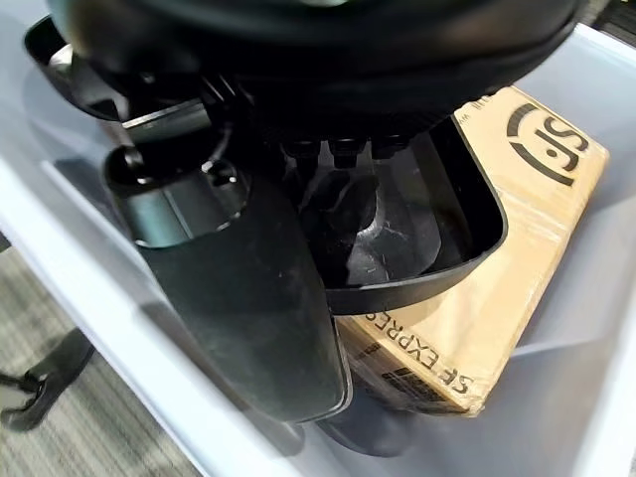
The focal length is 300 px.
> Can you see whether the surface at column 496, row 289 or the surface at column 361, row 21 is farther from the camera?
surface at column 496, row 289
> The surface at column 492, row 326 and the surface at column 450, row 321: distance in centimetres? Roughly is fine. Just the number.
2
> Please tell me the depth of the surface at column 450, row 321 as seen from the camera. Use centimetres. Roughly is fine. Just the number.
17
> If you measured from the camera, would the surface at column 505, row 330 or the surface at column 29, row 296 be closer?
surface at column 505, row 330
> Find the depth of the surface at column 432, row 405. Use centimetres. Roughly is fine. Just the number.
17
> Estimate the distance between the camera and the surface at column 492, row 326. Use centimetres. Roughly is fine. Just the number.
17
